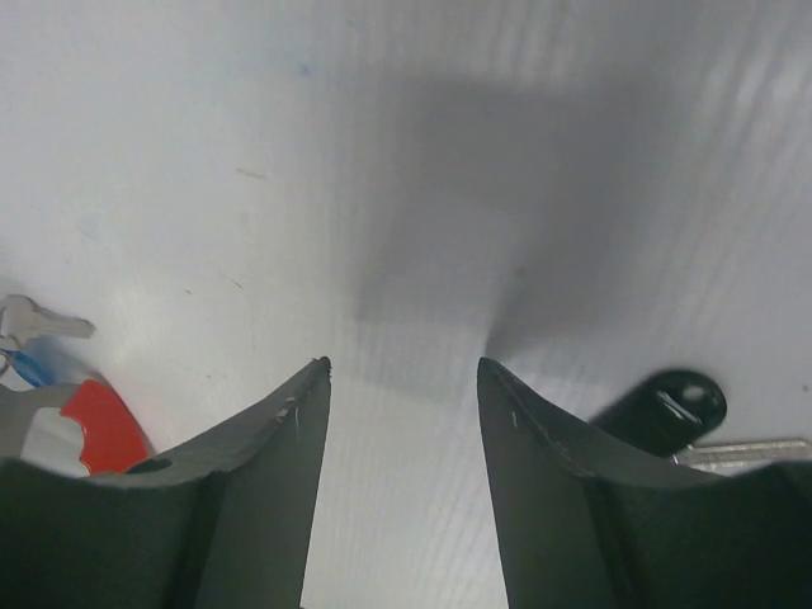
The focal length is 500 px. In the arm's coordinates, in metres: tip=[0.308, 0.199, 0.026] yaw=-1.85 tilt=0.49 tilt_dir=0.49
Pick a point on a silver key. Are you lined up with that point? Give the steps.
Silver key: pixel (23, 322)
Spot straight below the gripper: (421, 339)
Gap right in the picture ≈ -0.204 m
Gap up in the picture ≈ -0.036 m, after correcting for the viewing angle (in raw pixels, the point is above the landing spot)
Picture right, in the arm's axes = (cos(yaw), sin(yaw)) = (cos(-1.85), sin(-1.85)) = (-0.276, -0.961)
Picture up, in the arm's axes = (-sin(yaw), cos(yaw)) = (0.961, -0.276)
Move = gap right × picture right + gap up × picture up = -0.204 × (-0.276, -0.961) + (-0.036) × (0.961, -0.276) = (0.022, 0.206) m
New position = tip + move = (0.308, 0.199) + (0.022, 0.206) = (0.330, 0.405) m
Length of the move = √(0.022² + 0.206²) = 0.207 m
Lined up (within 0.02 m)? 0.207 ≥ 0.02, so no
